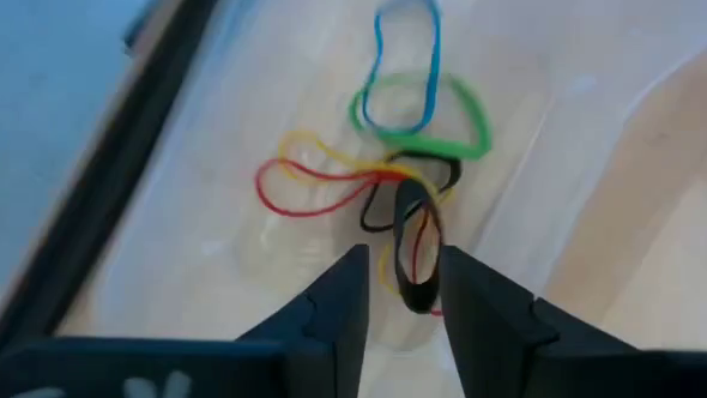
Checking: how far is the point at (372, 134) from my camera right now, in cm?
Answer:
19.6 centimetres
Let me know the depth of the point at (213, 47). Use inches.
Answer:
7.8 inches
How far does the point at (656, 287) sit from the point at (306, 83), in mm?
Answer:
206 millimetres
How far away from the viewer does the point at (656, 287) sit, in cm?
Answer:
19.4 centimetres
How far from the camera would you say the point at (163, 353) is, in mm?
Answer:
35 millimetres
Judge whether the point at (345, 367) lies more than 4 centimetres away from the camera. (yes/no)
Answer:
yes
